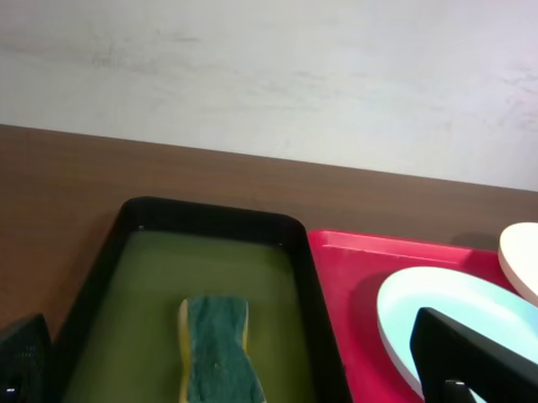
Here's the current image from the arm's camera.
> If the image were cropped to keep only x >= width / 2, would the part of the round white plate near (473, 300) be cut out?
Options: yes | no
no
> The shallow pale liquid near (176, 266) lands on which side, right or left, if the image is flipped side-to-side?
Options: right | left
right
> If this were one lens of a stereo pair, which would show the smaller disparity between left and right images: the shallow pale liquid near (176, 266) or the sponge near (222, 380)?
Options: the shallow pale liquid | the sponge
the shallow pale liquid
